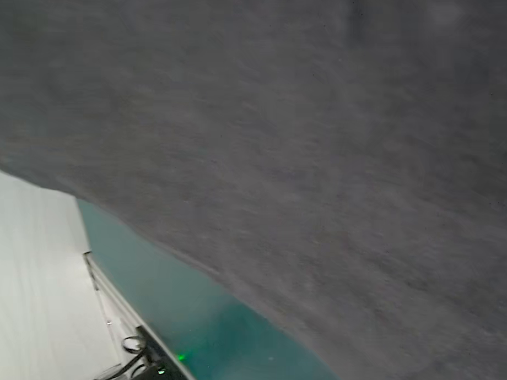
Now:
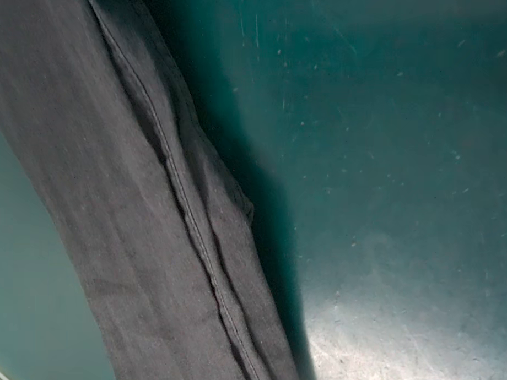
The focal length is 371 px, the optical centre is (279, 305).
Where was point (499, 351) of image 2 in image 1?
out of view
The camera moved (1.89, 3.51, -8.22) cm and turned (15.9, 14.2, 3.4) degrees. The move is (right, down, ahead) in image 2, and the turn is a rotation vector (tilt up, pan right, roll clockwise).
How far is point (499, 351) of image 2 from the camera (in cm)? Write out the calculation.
Same point in image 1: out of view, so can't triangulate
Depth ≈ 18.3 cm
